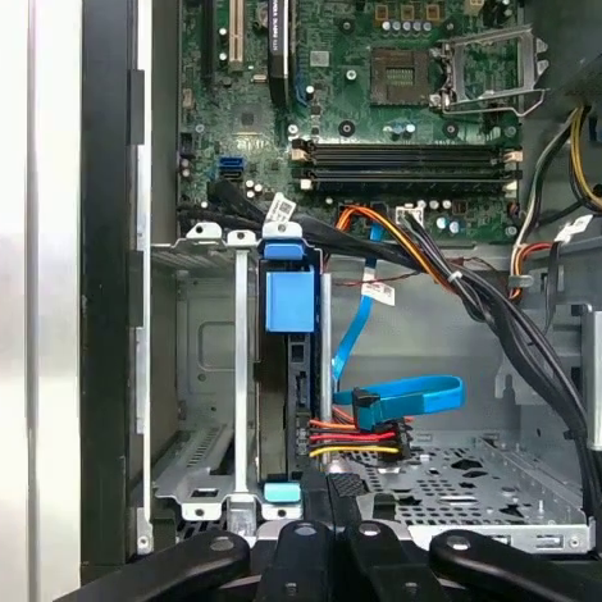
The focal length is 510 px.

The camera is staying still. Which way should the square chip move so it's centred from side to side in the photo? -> left
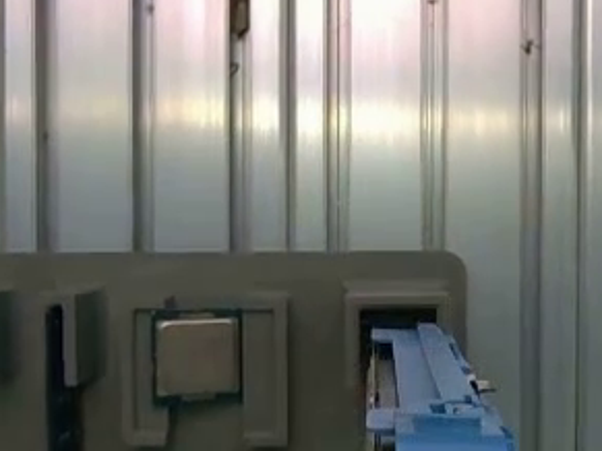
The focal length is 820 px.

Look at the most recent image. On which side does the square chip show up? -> left
